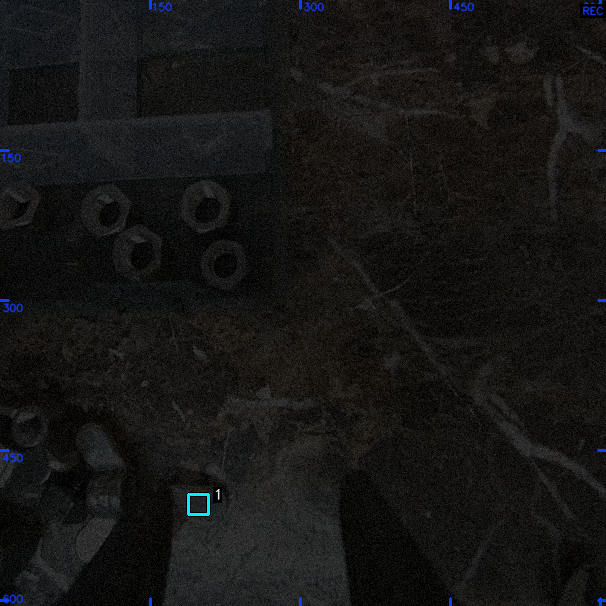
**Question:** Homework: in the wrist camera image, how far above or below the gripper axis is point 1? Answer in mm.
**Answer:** 80 millimetres down.

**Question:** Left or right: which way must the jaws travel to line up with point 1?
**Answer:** Left.

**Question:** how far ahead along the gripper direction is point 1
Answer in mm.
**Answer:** About 53 millimetres.

